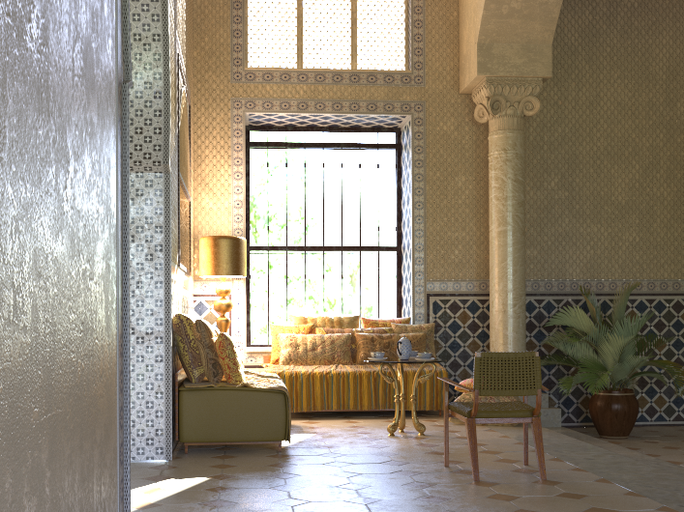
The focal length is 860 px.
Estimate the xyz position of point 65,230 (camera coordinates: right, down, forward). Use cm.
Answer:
(-125, -12, 384)

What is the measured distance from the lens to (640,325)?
13230mm

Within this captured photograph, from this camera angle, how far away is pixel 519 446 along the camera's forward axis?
396 inches

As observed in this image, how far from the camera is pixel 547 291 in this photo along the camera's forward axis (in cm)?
1480

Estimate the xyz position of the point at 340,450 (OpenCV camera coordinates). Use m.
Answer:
(-0.02, 2.24, 9.73)

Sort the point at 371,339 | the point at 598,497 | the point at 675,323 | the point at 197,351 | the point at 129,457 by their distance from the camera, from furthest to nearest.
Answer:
the point at 675,323 → the point at 371,339 → the point at 197,351 → the point at 598,497 → the point at 129,457

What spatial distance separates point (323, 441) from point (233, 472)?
2.32 meters

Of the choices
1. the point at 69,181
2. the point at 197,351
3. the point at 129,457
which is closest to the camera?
the point at 69,181

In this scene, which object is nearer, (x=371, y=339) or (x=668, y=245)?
(x=371, y=339)

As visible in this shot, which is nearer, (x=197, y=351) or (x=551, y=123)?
(x=197, y=351)

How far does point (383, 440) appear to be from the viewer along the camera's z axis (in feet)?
34.5

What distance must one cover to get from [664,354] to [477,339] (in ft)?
10.9

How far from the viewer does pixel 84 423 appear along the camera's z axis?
4.23m

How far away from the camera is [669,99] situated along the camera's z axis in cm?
1532

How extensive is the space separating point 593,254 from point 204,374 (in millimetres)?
7977

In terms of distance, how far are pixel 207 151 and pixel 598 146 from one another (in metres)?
6.70

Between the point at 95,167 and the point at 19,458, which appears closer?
the point at 19,458

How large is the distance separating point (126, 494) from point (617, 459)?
5713 mm

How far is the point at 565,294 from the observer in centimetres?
1483

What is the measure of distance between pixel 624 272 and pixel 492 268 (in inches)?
104

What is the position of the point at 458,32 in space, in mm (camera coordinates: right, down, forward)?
(1967, -3793, 14957)

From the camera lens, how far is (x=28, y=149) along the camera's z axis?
320 centimetres

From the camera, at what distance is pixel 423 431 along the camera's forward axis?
1100cm
